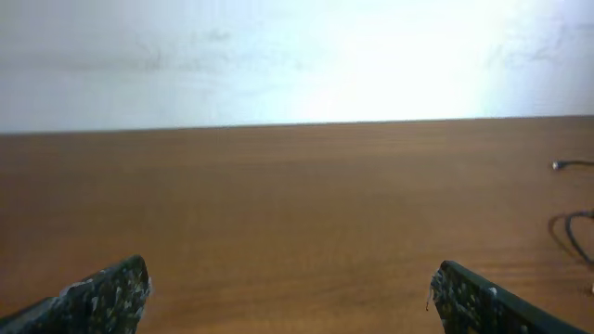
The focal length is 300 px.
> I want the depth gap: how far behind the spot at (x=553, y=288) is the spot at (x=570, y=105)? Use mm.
405
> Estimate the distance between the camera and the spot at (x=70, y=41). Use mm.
509
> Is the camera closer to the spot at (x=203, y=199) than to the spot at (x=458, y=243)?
no
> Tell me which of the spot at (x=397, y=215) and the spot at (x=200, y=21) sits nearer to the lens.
spot at (x=397, y=215)
